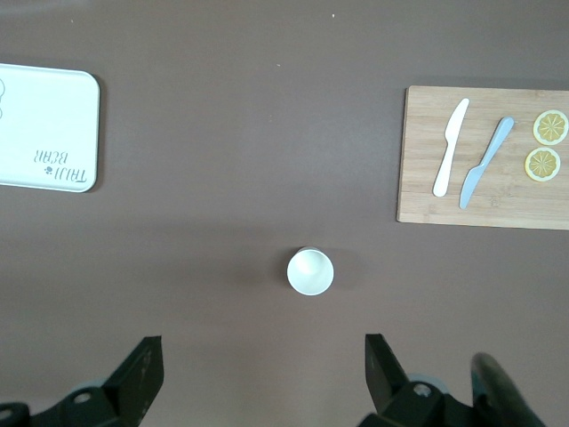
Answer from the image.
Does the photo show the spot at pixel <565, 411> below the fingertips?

yes

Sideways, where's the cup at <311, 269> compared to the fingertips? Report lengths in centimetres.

right by 5.6

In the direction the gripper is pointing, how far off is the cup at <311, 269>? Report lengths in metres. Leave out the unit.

0.399

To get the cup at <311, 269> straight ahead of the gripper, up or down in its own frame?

down

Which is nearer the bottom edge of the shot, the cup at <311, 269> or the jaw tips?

the jaw tips

